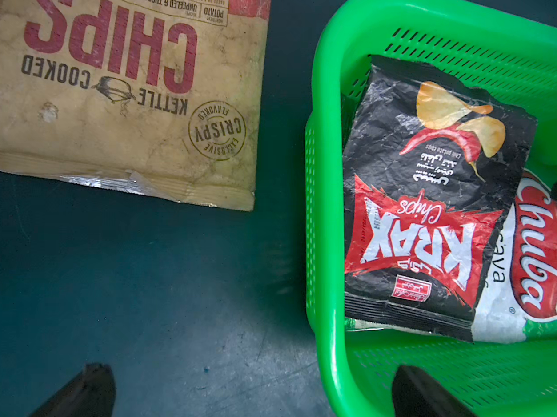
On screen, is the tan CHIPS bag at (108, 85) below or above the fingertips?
above
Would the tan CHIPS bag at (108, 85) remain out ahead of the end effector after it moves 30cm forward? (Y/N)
N
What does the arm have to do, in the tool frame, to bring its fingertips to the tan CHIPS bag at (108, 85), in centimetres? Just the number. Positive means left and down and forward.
[10.1, -7.0, 16.2]
